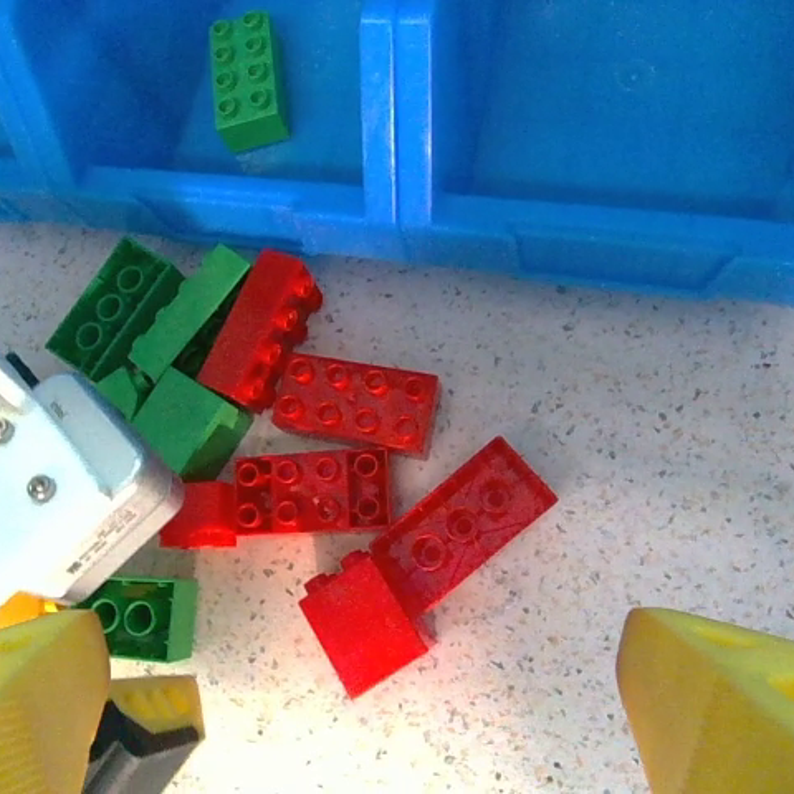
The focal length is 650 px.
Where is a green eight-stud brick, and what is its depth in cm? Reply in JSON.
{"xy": [247, 80], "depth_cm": 31.0}
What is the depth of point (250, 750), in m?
0.252
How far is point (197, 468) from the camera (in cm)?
26.5
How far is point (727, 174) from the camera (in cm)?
26.7
